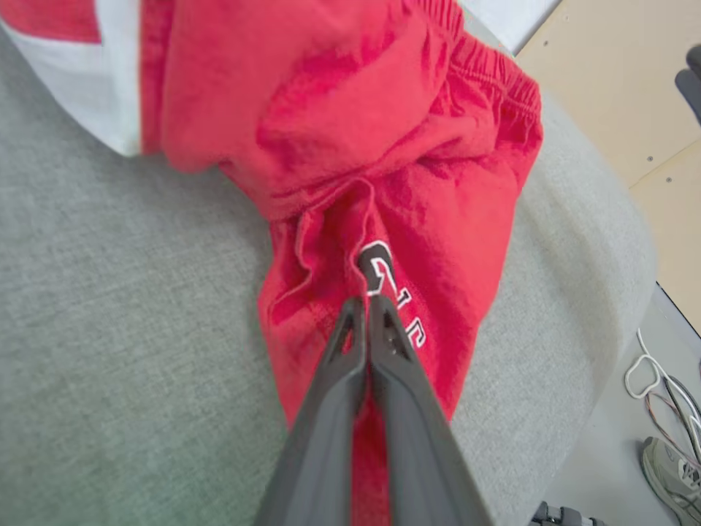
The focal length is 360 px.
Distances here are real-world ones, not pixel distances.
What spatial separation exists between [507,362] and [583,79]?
970mm

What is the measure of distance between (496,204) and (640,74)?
36.68 inches

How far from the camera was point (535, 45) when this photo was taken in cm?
89.0

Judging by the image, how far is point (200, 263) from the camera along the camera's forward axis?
131 mm

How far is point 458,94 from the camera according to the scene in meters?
0.167

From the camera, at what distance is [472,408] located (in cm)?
15.8

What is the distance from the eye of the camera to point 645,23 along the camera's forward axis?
2.369 ft

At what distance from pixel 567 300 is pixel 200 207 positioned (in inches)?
8.81

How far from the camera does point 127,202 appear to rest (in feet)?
0.428

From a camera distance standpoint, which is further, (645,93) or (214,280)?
(645,93)

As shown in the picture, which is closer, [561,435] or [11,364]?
[11,364]

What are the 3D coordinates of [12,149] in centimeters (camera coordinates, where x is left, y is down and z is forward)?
(11.7, -3.9, 12.1)

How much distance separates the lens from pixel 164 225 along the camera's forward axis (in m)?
0.132

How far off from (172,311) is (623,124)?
3.522 feet

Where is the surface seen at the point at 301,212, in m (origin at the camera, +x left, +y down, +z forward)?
(0.018, -0.018, 0.130)

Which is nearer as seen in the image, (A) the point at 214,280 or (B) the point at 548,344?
(A) the point at 214,280

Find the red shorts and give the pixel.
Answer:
[344,131]

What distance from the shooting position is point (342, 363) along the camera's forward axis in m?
0.079
